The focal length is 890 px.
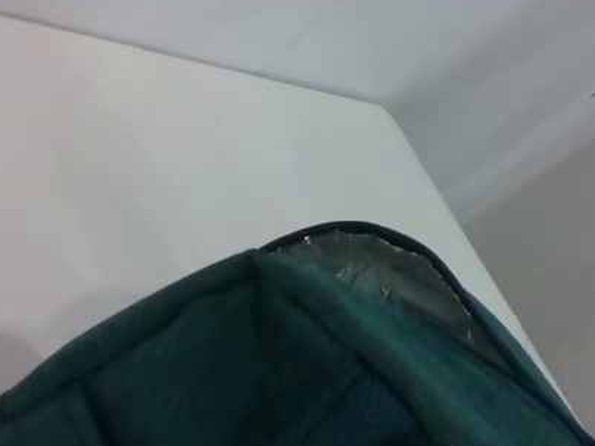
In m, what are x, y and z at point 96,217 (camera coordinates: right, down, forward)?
(-0.099, -0.003, 0.449)

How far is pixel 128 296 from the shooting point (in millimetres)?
436

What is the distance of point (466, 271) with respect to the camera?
823 mm

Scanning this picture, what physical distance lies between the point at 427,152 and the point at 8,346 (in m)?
0.780

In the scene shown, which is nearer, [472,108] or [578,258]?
[472,108]

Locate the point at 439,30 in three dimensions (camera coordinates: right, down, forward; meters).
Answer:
(0.121, -0.164, 0.774)

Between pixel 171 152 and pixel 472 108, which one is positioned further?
pixel 472 108

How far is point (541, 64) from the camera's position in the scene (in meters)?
0.996

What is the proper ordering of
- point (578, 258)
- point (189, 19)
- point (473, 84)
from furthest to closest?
point (578, 258), point (473, 84), point (189, 19)

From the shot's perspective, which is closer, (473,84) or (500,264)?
(473,84)

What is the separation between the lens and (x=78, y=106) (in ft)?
1.596

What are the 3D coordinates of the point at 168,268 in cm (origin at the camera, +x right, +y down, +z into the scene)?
(-6.8, 2.4, 47.2)

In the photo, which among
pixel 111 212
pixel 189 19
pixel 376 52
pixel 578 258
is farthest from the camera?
pixel 578 258

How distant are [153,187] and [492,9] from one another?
41.7cm

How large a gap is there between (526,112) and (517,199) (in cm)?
43.9

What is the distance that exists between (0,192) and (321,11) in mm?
305

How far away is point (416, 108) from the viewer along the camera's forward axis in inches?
36.14

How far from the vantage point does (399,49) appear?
2.518 ft

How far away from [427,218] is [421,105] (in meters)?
0.159

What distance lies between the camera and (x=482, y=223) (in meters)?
1.591

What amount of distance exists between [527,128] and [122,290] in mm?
898

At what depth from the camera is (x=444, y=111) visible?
0.974 meters

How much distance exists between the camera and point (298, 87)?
0.728 meters
